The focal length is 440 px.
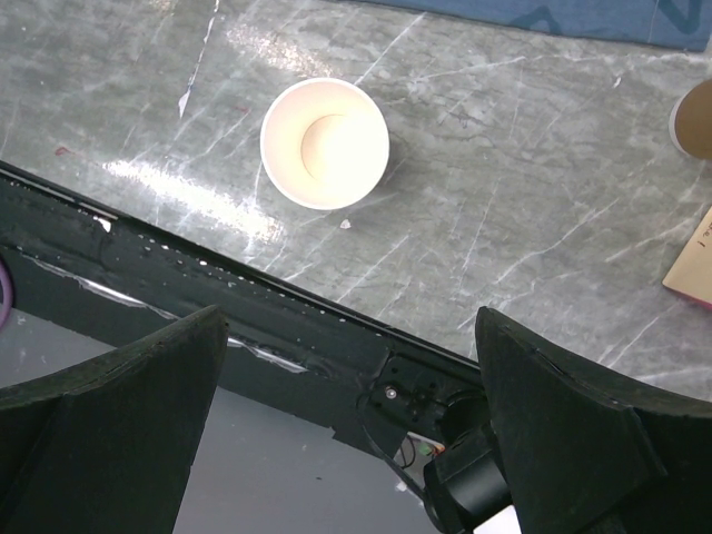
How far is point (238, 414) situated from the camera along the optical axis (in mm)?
442

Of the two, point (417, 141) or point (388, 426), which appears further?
point (388, 426)

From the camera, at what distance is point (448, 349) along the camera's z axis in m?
0.425

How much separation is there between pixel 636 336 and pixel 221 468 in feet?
1.440

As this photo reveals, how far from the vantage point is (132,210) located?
40.5 cm

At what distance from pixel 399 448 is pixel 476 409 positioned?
0.100 metres

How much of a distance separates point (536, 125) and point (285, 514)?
0.463 meters

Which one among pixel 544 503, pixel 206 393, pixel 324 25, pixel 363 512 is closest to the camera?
pixel 544 503

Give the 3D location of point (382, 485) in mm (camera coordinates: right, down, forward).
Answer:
(19, 231, 455)

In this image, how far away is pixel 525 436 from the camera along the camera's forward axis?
103 mm

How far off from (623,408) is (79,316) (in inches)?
18.83

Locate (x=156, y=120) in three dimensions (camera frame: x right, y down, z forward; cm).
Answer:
(-18.6, -12.8, 38.8)

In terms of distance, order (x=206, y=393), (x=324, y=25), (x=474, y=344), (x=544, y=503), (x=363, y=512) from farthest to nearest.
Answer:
(x=363, y=512) → (x=474, y=344) → (x=324, y=25) → (x=206, y=393) → (x=544, y=503)

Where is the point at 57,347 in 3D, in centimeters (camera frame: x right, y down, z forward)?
(-30.7, 8.3, 43.2)

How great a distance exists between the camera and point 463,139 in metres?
0.384

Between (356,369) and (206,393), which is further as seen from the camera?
(356,369)

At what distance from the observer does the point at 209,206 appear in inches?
15.85

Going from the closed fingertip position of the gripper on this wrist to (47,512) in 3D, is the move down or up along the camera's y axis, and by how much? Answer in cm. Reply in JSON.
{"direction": "down", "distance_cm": 2.2}

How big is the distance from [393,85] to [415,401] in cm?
29.4

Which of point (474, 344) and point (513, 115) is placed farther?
point (474, 344)

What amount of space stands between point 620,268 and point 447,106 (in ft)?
0.720

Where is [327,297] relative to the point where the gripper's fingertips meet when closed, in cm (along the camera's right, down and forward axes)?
(-3.0, 1.3, 26.8)

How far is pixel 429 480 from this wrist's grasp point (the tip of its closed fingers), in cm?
22.9

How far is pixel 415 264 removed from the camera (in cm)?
40.8

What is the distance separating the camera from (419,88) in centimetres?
37.6

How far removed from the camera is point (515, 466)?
111 millimetres

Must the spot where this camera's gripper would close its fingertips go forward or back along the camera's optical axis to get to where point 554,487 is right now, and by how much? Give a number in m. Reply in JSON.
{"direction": "back", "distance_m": 0.061}
